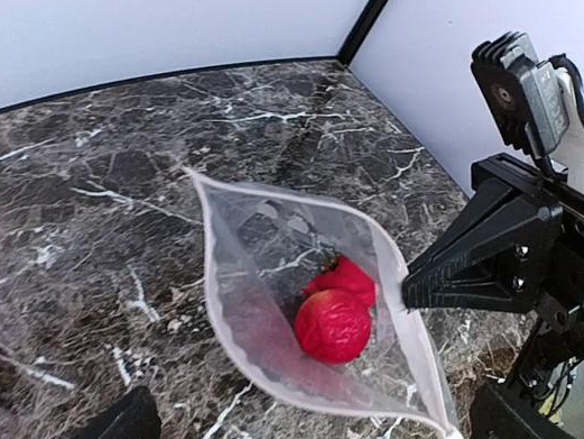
pixel (19, 6) observed depth (m): 0.350
front-most of pixel (241, 435), pixel (417, 428): pixel (241, 435)
depth reading for pixel (20, 29) (m): 0.376
more distant: pixel (218, 166) or pixel (318, 311): pixel (218, 166)
pixel (555, 222) camera depth (m): 0.157
distance pixel (218, 166) to pixel (417, 428) (m): 0.426
